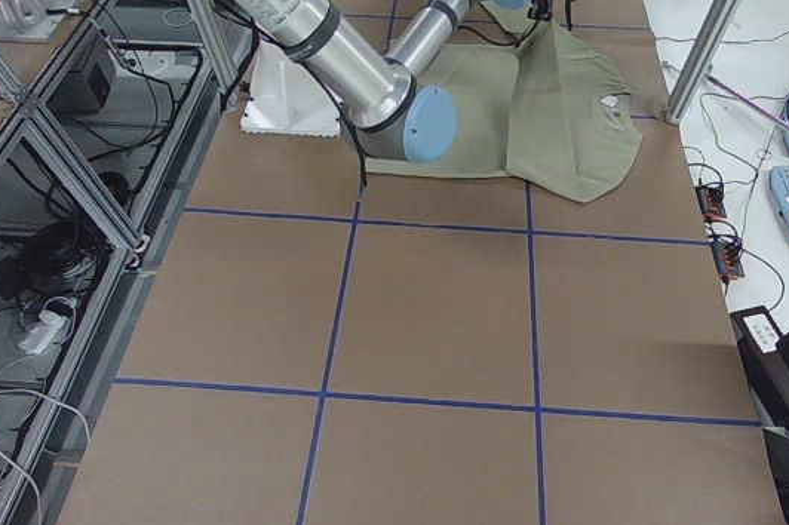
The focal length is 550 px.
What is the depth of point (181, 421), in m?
0.998
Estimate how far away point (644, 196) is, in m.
1.309
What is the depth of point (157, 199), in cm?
228.7
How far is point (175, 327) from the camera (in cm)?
110.5
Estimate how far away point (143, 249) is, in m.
2.186
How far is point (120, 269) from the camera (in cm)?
205.5
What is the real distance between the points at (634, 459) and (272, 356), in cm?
69.1
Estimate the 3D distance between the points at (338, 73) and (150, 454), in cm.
73.8
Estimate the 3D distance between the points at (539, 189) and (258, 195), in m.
0.669
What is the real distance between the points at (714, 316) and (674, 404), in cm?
22.2
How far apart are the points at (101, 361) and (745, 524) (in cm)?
199.4
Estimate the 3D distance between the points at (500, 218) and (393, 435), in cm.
54.0
